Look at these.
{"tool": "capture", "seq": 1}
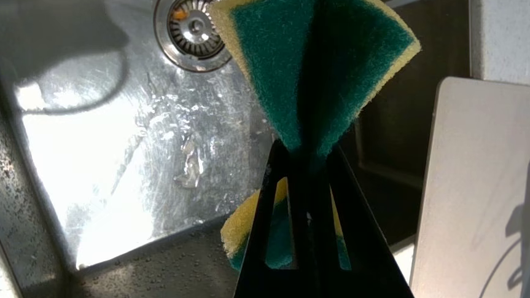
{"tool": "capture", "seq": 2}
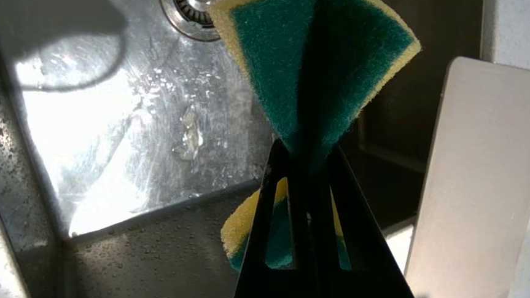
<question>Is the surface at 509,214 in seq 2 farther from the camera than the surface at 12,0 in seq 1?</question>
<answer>yes</answer>
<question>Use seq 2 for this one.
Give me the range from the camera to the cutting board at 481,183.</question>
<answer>49.4 cm</answer>
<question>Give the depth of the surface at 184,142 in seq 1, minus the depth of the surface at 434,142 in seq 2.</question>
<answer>9.4 cm</answer>
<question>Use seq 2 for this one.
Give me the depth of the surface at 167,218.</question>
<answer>51.7 cm</answer>
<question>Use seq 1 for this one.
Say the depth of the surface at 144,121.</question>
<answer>50.3 cm</answer>
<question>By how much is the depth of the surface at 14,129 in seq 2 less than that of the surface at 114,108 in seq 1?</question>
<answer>9.0 cm</answer>
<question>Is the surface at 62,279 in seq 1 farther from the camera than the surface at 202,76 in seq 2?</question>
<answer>no</answer>
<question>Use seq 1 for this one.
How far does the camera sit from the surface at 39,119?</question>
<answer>44.6 cm</answer>
